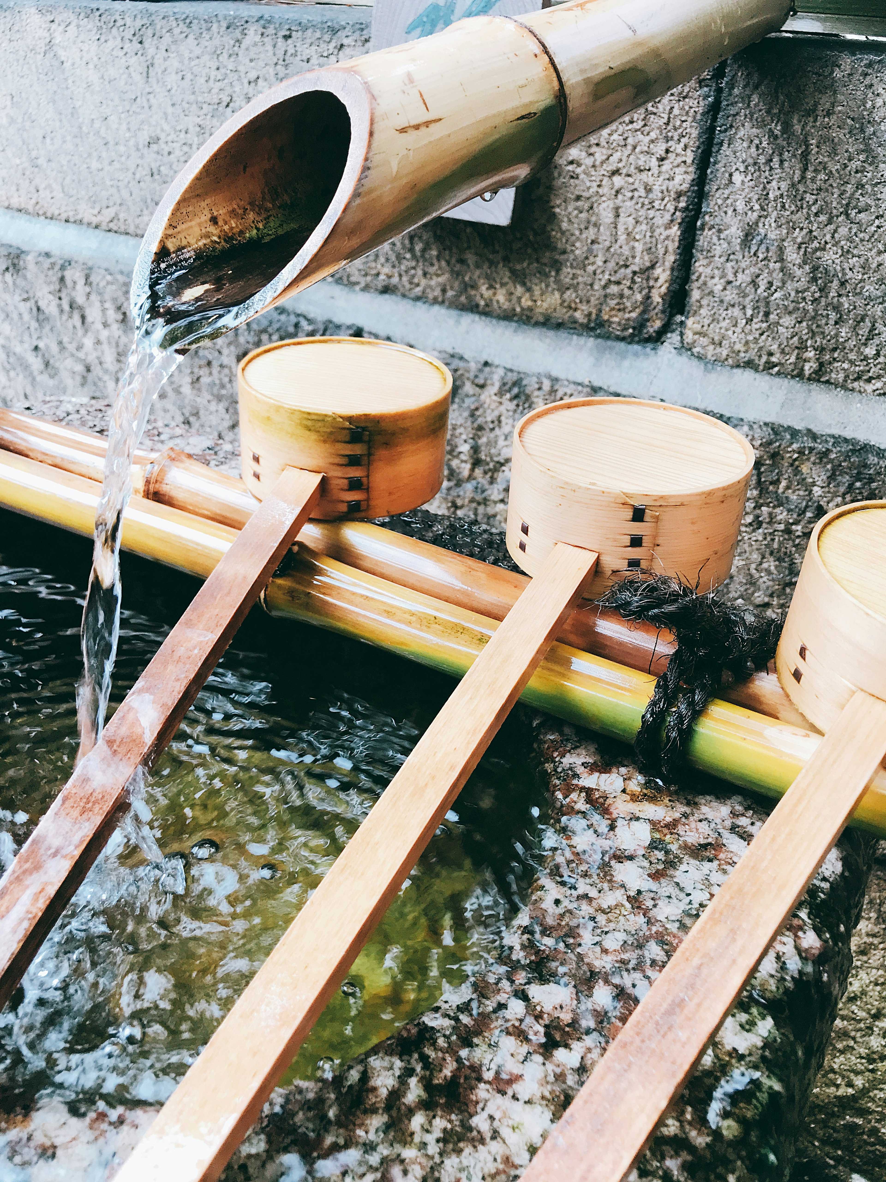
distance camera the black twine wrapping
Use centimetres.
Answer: Approx. 48.7 cm.
